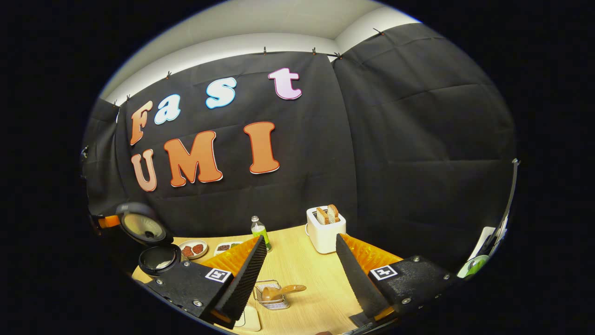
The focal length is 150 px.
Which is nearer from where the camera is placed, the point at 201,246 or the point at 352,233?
the point at 201,246

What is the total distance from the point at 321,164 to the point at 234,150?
486 mm

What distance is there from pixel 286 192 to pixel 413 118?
0.788 m

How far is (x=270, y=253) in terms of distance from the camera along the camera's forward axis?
1.757 ft

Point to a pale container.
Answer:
(248,319)

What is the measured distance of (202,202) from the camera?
2.255ft

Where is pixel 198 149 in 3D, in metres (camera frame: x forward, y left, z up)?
(0.649, 0.544, 0.126)

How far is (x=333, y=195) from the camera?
869 millimetres

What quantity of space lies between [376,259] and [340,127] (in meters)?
0.862

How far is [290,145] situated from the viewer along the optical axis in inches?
31.18

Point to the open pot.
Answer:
[157,259]

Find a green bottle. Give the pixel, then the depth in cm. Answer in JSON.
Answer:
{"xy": [259, 229], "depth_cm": 53.5}

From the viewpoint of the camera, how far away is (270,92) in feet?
2.393

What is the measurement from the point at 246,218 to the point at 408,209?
0.867m

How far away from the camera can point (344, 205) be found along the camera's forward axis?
0.892 m

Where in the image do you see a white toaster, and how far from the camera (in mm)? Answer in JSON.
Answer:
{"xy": [325, 230], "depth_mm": 469}

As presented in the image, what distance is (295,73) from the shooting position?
0.747 metres

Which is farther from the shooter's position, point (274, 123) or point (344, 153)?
point (344, 153)

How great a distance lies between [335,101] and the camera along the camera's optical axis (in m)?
0.819

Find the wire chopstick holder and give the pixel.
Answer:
[271, 296]

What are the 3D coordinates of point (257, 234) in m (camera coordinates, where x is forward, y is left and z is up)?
(0.529, 0.173, -0.291)

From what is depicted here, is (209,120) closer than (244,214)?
Yes

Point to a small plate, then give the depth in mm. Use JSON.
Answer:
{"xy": [194, 249], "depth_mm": 503}
